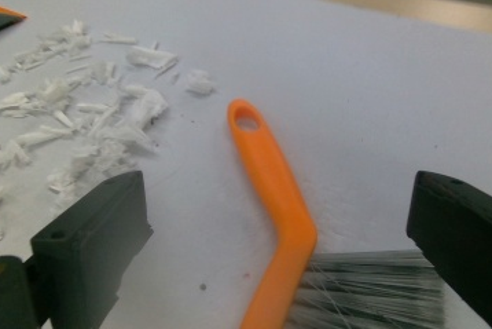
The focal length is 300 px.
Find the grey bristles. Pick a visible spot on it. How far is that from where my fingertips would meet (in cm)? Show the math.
Where the fingertips would meet: at (273, 180), depth ≈ 11.2 cm
Grey bristles: at (371, 293), depth ≈ 14.0 cm
Ahead = object depth - fingertip depth = 14.0 - 11.2 = 2.8 cm
Right of the fingertips ≈ 4.9 cm
Down from the fingertips ≈ 5.5 cm
Straight-line distance = sqrt(ahead^2 + right^2 + down^2) = sqrt(2.8^2 + 4.9^2 + 5.5^2) = 7.9 cm
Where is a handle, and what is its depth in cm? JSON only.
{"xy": [275, 190], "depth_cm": 16.6}
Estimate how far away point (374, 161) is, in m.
0.185
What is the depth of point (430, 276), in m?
0.143
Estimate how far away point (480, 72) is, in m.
0.228
